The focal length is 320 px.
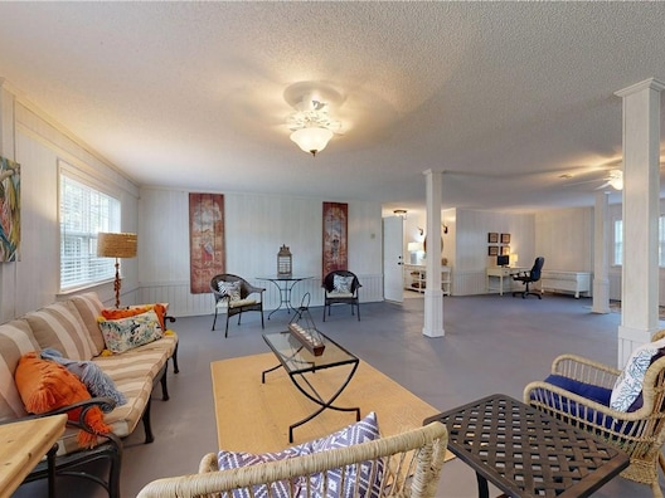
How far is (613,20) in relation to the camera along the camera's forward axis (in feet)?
4.58

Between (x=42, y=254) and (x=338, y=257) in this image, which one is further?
(x=338, y=257)

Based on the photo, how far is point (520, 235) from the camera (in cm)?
878

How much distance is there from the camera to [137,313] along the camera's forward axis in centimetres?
305

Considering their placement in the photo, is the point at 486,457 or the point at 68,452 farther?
the point at 68,452

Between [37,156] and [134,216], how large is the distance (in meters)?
2.88

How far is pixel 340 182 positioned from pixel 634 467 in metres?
4.56

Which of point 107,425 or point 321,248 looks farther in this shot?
point 321,248

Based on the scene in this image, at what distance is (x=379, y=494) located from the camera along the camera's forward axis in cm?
83

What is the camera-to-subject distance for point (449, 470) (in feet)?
5.75

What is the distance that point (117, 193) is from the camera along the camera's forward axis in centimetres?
461

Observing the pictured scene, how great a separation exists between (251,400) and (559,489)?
2.35m

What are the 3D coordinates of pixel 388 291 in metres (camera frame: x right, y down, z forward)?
(1.35, 0.99, 7.37)

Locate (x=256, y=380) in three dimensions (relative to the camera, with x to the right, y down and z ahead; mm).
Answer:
(-700, 1245, 3094)

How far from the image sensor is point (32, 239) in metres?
2.64

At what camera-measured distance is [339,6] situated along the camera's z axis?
142 cm

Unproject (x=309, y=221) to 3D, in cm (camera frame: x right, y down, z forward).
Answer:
(-44, -57, 669)

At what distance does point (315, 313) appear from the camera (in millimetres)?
6132

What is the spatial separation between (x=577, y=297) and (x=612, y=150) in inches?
219

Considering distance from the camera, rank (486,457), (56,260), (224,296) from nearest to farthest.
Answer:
(486,457) < (56,260) < (224,296)

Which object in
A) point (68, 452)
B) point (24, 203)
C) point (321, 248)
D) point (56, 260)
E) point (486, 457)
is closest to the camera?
point (486, 457)

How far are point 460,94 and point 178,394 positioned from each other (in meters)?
3.31

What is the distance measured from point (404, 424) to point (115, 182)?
14.9ft
